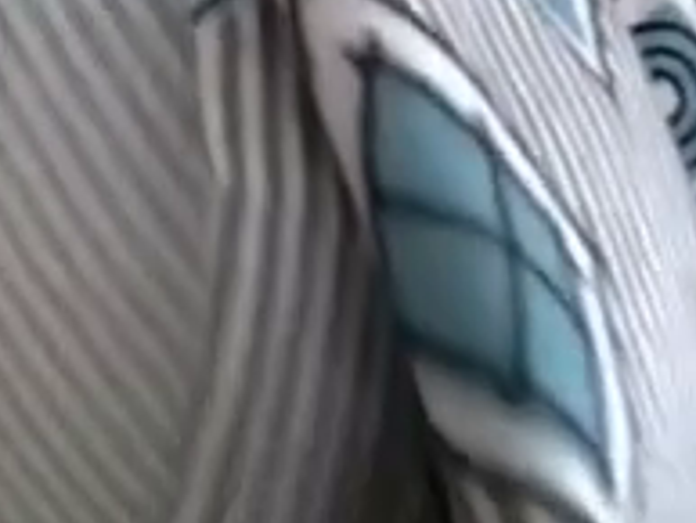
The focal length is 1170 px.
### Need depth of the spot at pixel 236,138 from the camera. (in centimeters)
6.5

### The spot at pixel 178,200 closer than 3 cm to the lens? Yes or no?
No

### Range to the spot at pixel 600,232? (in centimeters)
6.7

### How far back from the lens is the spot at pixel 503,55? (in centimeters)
6.8

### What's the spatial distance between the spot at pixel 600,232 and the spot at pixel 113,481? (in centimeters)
3.2

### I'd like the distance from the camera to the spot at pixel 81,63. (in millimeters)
68

